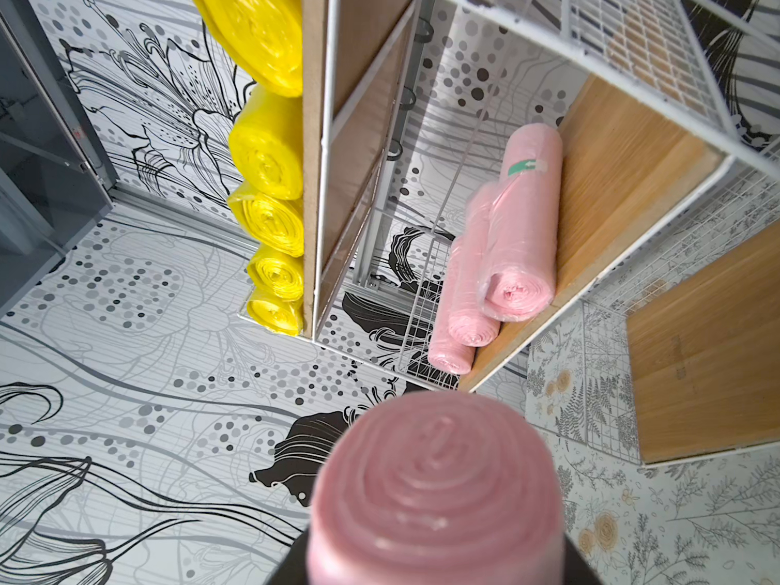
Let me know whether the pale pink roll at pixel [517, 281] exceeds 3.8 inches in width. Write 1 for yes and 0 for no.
0
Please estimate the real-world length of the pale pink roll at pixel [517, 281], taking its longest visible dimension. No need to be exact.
About 6 inches
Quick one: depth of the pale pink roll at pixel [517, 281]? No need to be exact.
About 9 inches
